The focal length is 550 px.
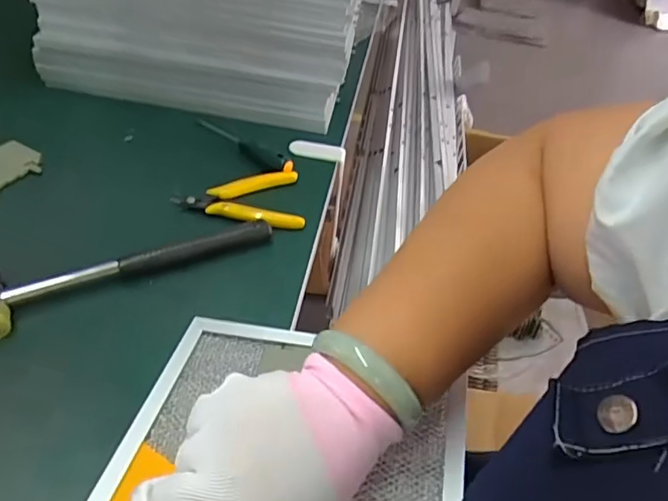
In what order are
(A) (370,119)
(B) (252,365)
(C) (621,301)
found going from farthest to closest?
1. (A) (370,119)
2. (B) (252,365)
3. (C) (621,301)

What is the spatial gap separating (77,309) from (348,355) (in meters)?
0.246

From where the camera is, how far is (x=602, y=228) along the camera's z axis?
0.814 ft

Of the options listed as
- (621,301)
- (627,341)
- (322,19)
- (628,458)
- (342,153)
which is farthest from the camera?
(342,153)

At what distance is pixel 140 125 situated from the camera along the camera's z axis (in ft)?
2.146

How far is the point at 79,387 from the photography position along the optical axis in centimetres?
39.3

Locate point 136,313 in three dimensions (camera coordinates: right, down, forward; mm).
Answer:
(-155, 49, 437)

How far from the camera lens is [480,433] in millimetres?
638

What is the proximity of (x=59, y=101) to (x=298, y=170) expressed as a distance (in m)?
0.326

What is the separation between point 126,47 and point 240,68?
12.9 centimetres

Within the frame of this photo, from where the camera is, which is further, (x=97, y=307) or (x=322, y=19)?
(x=322, y=19)

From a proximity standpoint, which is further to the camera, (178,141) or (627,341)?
(178,141)

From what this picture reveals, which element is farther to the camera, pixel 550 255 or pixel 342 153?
pixel 342 153

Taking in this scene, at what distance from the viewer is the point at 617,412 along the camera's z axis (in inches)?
7.95

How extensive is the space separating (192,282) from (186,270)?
0.012 meters

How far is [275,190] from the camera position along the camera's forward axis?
552 millimetres

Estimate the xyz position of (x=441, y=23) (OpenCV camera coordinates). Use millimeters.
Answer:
(244, -517, 1251)

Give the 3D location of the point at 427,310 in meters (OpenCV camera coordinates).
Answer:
(0.050, 0.033, 0.299)

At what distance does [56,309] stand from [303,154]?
0.968 ft

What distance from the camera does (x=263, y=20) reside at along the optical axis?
0.557 metres

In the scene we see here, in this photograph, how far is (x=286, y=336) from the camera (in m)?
0.409

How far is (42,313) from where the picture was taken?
0.422m

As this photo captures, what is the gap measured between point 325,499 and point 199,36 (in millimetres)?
478
